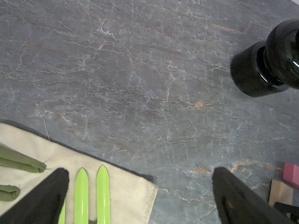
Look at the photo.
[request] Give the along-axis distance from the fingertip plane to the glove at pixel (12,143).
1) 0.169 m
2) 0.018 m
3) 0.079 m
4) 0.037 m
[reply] 3)
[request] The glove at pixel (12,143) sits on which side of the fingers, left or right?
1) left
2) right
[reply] 1)
